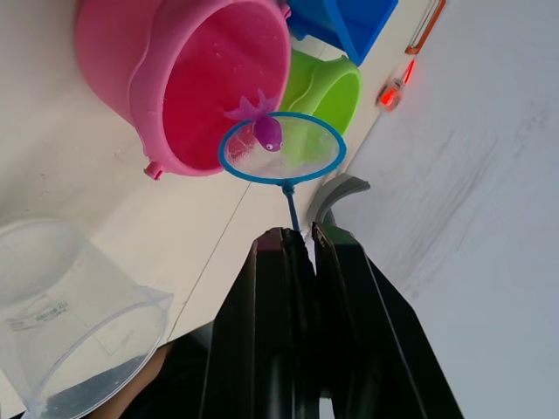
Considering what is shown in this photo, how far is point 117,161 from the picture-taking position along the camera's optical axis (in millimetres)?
277

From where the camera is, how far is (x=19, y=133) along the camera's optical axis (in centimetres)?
20.7

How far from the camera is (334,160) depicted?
0.199 meters

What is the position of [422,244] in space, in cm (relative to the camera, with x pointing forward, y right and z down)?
(73.7, 31.0, 8.2)

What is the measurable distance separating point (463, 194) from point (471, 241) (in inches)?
3.89

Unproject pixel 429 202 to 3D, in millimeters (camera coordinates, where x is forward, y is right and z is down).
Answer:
(727, 321, -8)

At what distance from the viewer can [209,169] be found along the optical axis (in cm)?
19.4

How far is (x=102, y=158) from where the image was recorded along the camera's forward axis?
26.4 centimetres

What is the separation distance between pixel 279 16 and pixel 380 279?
0.530 feet

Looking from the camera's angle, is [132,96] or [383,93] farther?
[383,93]

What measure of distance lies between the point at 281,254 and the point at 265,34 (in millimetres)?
162

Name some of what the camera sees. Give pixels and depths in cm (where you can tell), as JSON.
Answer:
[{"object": "pink fish", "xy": [266, 131], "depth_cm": 19.5}, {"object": "light blue net hoop", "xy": [281, 148]}]

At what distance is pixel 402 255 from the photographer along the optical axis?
2.475ft

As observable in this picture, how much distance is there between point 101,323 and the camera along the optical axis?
0.616 feet

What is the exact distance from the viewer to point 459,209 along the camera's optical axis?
70.4cm

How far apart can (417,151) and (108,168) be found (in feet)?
2.088

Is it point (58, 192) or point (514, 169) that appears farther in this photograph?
point (514, 169)

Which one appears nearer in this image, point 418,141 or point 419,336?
point 419,336
